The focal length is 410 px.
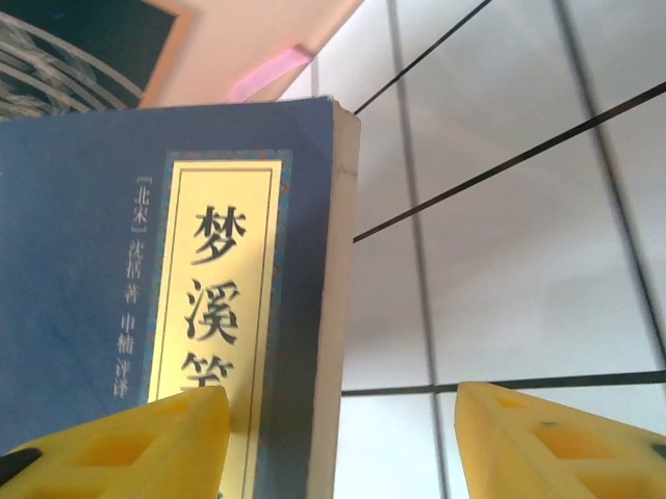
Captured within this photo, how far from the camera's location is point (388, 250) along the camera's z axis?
25.5 centimetres

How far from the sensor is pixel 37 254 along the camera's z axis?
11.6 centimetres

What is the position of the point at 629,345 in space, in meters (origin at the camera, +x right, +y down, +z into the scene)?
(0.105, 0.033, 0.144)

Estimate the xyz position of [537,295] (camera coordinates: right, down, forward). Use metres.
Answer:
(0.087, 0.018, 0.174)

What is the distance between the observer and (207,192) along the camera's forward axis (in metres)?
0.101

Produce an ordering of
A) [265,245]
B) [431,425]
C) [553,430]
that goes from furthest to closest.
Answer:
[431,425], [265,245], [553,430]

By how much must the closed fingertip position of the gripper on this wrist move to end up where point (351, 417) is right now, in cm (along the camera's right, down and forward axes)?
(0.9, 6.7, 16.2)

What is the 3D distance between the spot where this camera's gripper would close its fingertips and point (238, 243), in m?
0.044

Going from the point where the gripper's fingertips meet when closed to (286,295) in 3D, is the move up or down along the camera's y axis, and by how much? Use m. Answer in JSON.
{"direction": "up", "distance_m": 0.025}

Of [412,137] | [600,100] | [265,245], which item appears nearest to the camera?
[265,245]

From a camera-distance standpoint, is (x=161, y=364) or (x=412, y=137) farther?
(x=412, y=137)

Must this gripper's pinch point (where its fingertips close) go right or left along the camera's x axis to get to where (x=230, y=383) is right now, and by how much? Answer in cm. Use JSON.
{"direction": "left", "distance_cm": 2.6}

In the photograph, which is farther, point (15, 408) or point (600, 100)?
point (600, 100)

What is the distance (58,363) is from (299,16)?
371 millimetres

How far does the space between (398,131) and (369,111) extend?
0.040 m

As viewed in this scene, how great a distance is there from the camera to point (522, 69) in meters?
0.199

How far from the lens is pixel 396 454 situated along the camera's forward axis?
221 mm

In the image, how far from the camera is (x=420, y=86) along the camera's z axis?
25.7cm

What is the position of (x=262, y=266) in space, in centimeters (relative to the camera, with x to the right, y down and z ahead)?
(-1.6, 0.3, 9.6)

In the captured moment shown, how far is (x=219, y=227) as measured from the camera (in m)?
0.100

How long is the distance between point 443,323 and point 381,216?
0.278 ft

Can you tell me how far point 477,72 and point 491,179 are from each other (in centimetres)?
6.4

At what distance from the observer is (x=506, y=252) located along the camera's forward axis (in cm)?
18.9

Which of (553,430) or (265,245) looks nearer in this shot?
(553,430)

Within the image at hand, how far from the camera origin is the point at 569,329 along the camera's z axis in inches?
6.35

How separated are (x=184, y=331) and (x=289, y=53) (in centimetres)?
38.7

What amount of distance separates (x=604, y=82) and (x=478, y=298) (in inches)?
4.14
